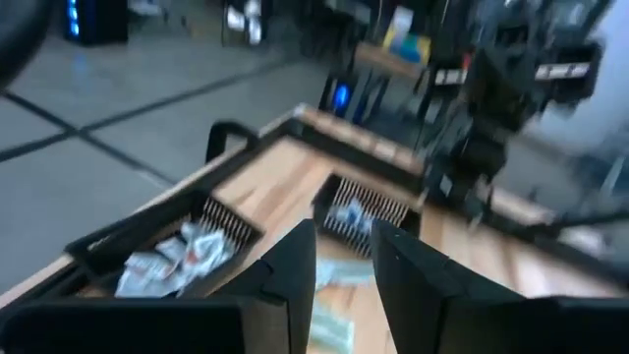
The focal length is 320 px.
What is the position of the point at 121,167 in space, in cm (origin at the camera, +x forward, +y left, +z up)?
(164.1, 101.4, 6.5)

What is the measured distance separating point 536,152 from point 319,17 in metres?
2.953

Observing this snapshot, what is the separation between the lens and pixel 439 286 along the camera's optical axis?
0.062m

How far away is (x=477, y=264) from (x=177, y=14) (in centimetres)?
443.3

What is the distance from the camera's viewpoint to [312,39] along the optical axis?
158.80 inches

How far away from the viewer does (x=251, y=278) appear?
6.5cm

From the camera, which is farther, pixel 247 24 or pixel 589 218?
pixel 247 24

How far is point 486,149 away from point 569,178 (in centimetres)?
340.2

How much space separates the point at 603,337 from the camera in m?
0.036

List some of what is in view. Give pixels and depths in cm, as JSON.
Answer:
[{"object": "strips", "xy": [333, 320], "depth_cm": 35.3}]

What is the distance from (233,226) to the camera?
37.9 cm

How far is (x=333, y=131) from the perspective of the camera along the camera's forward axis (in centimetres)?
76.7

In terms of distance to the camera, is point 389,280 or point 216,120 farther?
point 216,120

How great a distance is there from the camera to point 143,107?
2164mm

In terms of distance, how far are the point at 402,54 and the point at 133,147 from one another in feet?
5.745

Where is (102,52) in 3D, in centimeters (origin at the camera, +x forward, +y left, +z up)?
(266.7, 181.1, 107.9)

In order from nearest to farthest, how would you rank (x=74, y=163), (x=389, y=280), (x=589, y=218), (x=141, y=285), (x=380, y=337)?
(x=389, y=280) < (x=141, y=285) < (x=380, y=337) < (x=589, y=218) < (x=74, y=163)

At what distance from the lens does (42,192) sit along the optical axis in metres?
1.377
